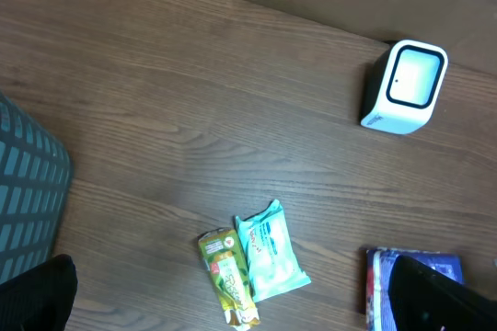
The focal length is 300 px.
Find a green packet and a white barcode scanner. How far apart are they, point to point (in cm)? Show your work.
Green packet: pixel (219, 243), depth: about 41.5 cm
White barcode scanner: pixel (407, 74), depth: about 43.9 cm
Difference across the image: about 36.9 cm
Depth difference = 43.9 - 41.5 = 2.4 cm
Distance = sqrt(difference across the image^2 + depth difference^2) = sqrt(36.9^2 + 2.4^2) = 37.0 cm
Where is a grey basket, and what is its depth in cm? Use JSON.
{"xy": [2, 168], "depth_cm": 25.3}
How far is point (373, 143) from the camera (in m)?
0.501
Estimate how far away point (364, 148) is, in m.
0.498
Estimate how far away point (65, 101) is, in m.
0.469
